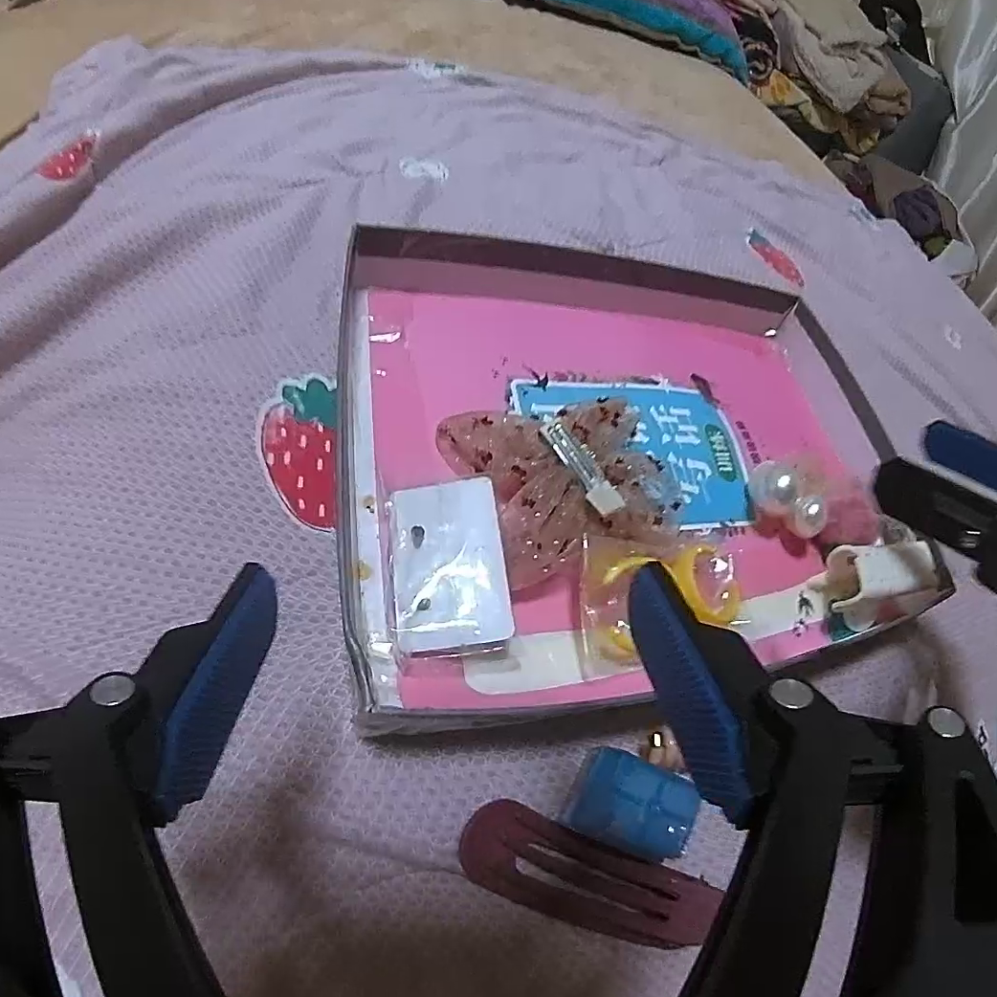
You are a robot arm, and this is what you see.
If pixels are streamed from the bottom row upward, does the white earring card seen at (450, 569) arrive after the dark red snap clip seen at (594, 888)?
[1] yes
[2] no
Answer: [1]
If this photo were rotated 180 degrees, would the blue block seen at (631, 803) end up to the right or left of the white earring card seen at (450, 569)?
[1] left
[2] right
Answer: [1]
